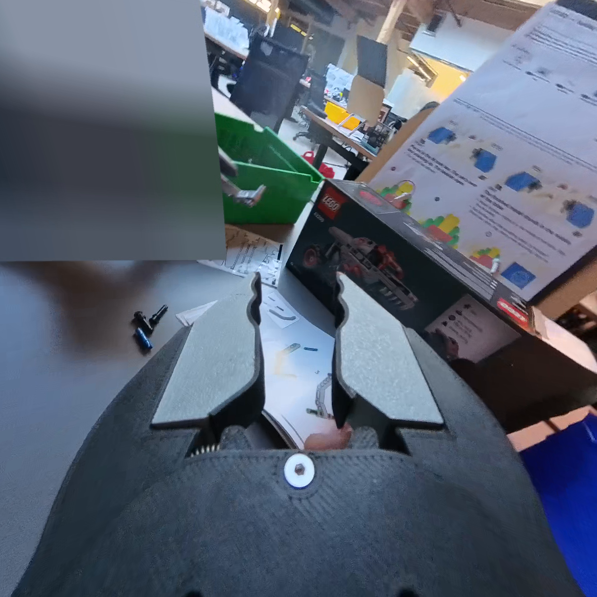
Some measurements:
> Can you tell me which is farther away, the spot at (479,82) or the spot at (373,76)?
the spot at (373,76)
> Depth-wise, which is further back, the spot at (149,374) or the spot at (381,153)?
the spot at (381,153)
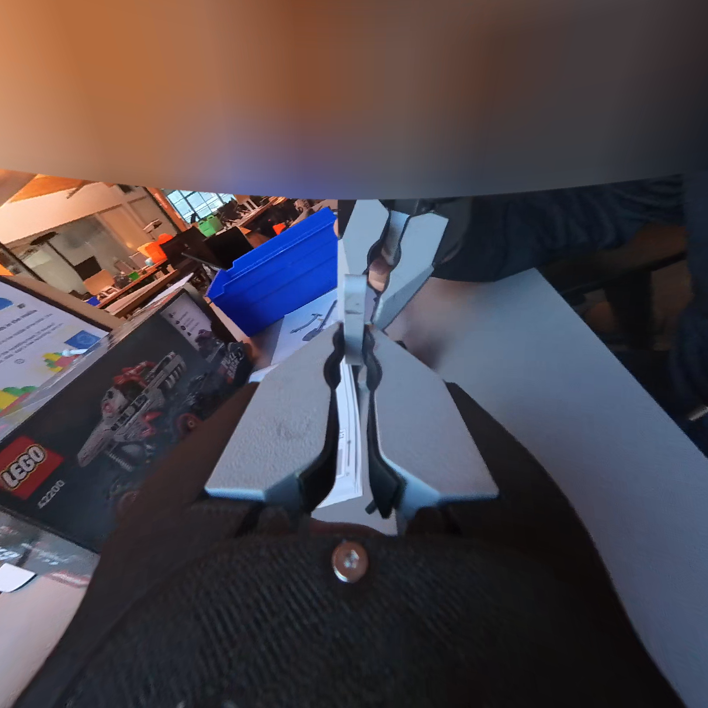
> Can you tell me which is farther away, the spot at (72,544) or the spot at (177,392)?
the spot at (177,392)
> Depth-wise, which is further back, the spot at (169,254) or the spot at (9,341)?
the spot at (169,254)
